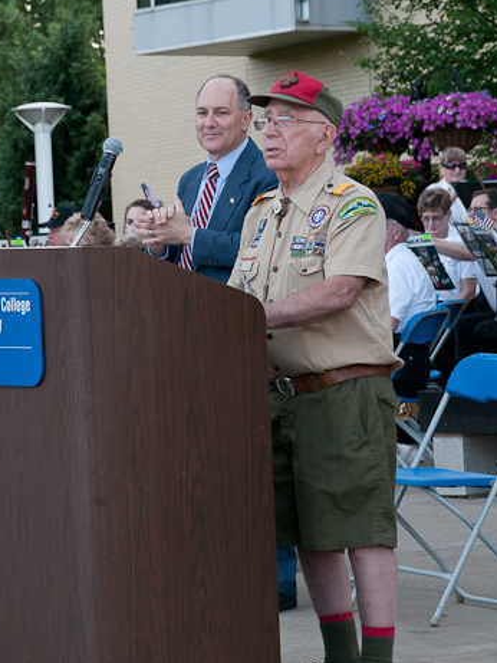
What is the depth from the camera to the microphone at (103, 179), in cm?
389.5
